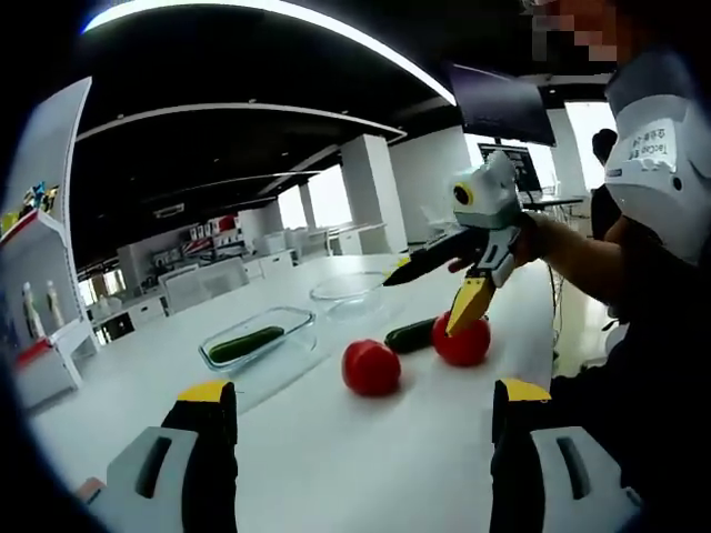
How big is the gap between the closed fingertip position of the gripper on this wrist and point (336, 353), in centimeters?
25.3

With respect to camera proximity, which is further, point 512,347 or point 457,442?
point 512,347

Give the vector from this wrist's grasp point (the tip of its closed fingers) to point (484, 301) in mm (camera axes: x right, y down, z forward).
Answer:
(110, -23, 64)

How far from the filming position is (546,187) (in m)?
3.120

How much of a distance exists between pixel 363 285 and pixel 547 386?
1.443 feet

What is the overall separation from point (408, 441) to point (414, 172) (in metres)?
5.373

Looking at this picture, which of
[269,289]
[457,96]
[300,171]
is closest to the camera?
[457,96]

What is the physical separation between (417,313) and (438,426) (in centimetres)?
26.8

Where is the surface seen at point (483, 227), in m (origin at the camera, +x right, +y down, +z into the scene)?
(0.146, -0.052, 0.256)

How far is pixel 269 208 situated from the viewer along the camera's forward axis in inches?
231.07

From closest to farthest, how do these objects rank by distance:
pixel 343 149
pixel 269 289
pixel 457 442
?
pixel 457 442 < pixel 269 289 < pixel 343 149

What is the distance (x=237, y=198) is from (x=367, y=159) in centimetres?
381.5

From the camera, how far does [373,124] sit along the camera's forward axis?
3784 mm

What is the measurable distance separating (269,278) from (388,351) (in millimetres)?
1000

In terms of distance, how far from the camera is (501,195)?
0.711ft

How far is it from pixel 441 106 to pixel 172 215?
714.2 centimetres

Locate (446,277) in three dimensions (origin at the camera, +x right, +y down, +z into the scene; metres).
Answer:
(0.220, 0.019, 0.603)

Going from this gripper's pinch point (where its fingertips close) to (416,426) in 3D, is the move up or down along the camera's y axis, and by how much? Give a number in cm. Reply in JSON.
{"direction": "down", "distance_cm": 10.4}

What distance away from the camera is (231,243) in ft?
20.100

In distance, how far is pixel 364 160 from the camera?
4.165m

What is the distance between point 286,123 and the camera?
3.154 m

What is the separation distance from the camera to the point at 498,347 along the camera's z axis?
0.893 ft

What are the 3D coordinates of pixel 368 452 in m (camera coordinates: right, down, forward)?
(0.004, 0.169, 0.170)

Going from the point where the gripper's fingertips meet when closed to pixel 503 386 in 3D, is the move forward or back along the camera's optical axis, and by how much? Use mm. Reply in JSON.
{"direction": "back", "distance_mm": 38}

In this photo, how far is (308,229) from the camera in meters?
2.960

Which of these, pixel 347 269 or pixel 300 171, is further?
pixel 300 171

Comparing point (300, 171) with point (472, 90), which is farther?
point (300, 171)
